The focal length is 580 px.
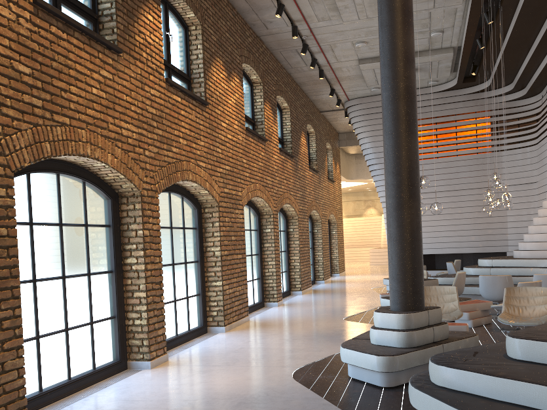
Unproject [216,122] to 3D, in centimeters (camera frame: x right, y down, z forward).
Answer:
(-99, -142, 1021)

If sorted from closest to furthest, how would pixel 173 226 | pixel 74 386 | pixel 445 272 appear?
1. pixel 74 386
2. pixel 173 226
3. pixel 445 272

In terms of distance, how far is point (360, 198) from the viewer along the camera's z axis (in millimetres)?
40054

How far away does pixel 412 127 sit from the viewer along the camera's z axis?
6.35 meters

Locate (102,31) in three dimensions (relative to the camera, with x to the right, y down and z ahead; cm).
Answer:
(-203, -205, 702)

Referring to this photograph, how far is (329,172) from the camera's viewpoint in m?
23.7

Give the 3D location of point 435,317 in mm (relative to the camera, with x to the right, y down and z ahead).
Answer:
(1780, 1236, 6314)

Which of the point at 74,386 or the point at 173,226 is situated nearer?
the point at 74,386

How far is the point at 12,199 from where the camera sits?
4933mm

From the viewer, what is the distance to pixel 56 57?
5.72 metres

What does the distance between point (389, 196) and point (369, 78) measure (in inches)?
435

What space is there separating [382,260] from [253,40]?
2067 centimetres

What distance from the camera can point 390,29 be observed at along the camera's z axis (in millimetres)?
6412

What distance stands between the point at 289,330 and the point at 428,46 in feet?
28.0

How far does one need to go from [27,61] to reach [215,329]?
19.2 ft

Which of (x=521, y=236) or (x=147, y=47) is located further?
(x=521, y=236)

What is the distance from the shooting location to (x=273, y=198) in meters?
13.7

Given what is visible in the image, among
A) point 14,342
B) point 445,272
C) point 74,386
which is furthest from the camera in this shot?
point 445,272

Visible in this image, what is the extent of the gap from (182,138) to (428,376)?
5.38m

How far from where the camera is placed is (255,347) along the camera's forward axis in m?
8.29

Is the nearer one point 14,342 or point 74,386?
point 14,342

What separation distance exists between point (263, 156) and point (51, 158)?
7568 mm

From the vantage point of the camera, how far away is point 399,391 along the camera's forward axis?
219 inches
